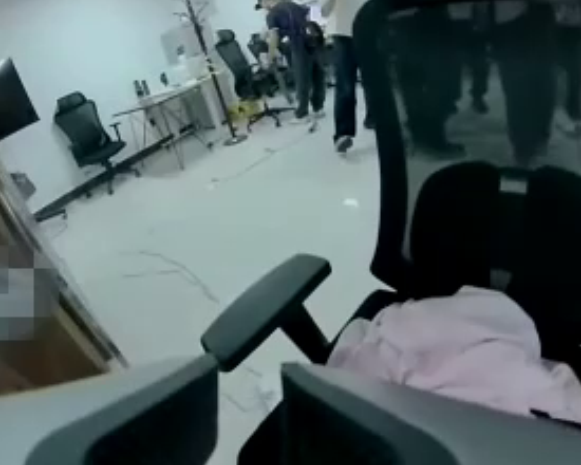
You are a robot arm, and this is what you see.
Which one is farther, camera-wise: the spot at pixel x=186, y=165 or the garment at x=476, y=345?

spot at pixel x=186, y=165

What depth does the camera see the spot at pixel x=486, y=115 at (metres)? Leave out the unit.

0.426

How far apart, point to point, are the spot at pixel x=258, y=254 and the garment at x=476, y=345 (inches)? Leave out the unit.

51.6

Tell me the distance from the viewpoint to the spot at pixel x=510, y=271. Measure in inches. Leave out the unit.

19.3

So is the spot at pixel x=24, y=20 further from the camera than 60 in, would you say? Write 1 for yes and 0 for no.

1

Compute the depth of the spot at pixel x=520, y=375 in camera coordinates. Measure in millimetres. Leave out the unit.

392

